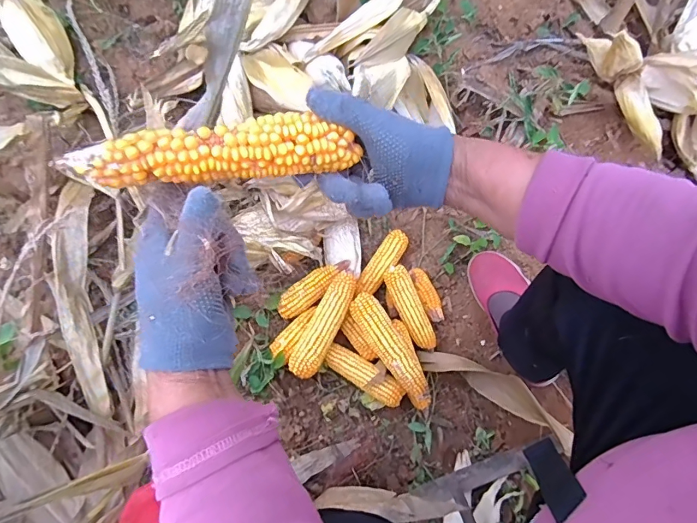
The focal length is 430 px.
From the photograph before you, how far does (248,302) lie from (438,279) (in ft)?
1.144

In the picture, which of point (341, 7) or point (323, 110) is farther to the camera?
point (341, 7)

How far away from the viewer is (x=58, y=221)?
0.663 metres

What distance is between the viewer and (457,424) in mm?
780

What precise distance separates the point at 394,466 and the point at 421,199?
565 mm

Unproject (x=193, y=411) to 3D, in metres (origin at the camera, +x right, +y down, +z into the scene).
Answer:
(-0.093, 0.091, 0.269)

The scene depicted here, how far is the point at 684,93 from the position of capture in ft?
2.315

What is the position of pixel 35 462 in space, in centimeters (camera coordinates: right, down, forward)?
(-42.2, 27.2, 62.2)

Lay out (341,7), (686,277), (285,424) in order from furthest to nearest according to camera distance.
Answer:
(341,7)
(285,424)
(686,277)

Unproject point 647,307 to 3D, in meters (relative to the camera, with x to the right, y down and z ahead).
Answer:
(0.228, 0.035, 0.313)

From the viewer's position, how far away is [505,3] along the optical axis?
84.9 centimetres

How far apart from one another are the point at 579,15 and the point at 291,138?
87.1cm

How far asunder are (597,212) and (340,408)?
0.567m

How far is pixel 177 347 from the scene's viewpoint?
0.890 feet

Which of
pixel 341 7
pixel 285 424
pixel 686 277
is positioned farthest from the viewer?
pixel 341 7

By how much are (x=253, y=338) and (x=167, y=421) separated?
1.587ft

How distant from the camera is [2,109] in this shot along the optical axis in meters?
0.866

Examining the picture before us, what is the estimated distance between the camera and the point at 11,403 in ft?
1.791

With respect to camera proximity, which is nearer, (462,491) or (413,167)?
(413,167)

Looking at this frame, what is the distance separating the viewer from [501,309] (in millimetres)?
731

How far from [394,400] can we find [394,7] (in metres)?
0.691

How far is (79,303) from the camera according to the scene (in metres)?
0.651
